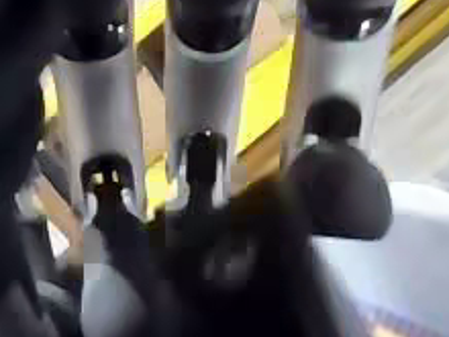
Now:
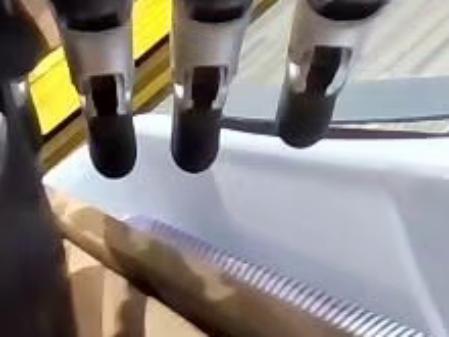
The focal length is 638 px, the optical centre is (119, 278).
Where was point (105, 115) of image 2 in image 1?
moved
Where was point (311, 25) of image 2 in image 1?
on the gripper
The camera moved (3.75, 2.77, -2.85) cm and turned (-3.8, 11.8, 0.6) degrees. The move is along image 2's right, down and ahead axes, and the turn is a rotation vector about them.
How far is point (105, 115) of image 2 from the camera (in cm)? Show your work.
In image 1: it moved, so can't triangulate
Depth by eye: about 17.9 cm
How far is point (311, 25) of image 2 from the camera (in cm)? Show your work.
In image 1: it moves with the camera, so can't triangulate
Depth by eye: about 12.1 cm
